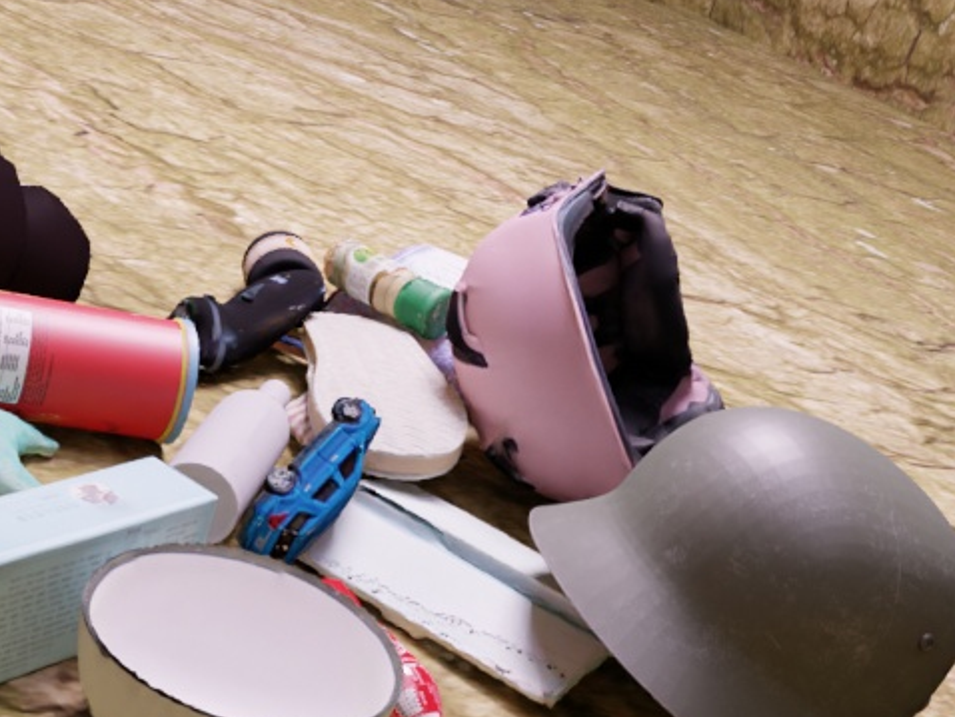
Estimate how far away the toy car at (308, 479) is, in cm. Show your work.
Edge pixels: (376, 411), (249, 551)
Actual size parallel to the image plane ≈ 11.1 cm
Size in the image = √((376 - 249)² + (551 - 411)²) = 189 px
Focal length ≈ 1830 px
Distance from the camera = focal length × actual size / size in the image = 1830 × 11.1 / 189 = 107.5 cm
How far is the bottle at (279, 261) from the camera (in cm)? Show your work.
Edge pixels: (242, 271), (321, 271)
Actual size parallel to the image plane ≈ 6.3 cm
Size in the image = 321 - 242 = 79 px
Distance from the camera = focal length × actual size / size in the image = 1830 × 6.3 / 79 = 145.9 cm
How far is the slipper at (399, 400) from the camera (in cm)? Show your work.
Edge pixels: (303, 331), (457, 461)
Actual size parallel to the image plane ≈ 13.8 cm
Size in the image = √((457 - 303)² + (461 - 331)²) = 202 px
Distance from the camera = focal length × actual size / size in the image = 1830 × 13.8 / 202 = 125.0 cm
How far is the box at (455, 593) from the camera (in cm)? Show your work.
Edge pixels: (340, 512), (602, 662)
Actual size parallel to the image plane ≈ 17.6 cm
Size in the image = √((602 - 340)² + (662 - 512)²) = 302 px
Distance from the camera = focal length × actual size / size in the image = 1830 × 17.6 / 302 = 106.6 cm
